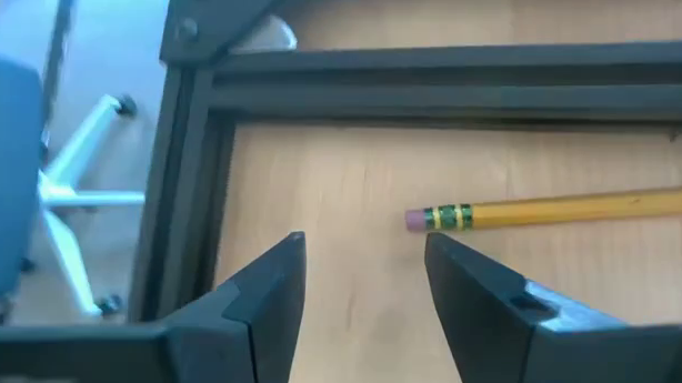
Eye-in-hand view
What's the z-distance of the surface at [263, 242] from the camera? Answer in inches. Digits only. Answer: 5.2
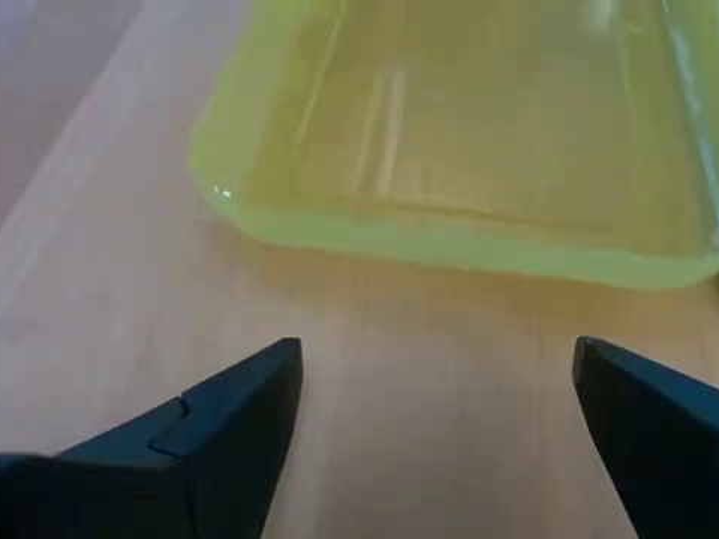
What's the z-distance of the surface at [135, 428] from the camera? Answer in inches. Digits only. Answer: 2.7
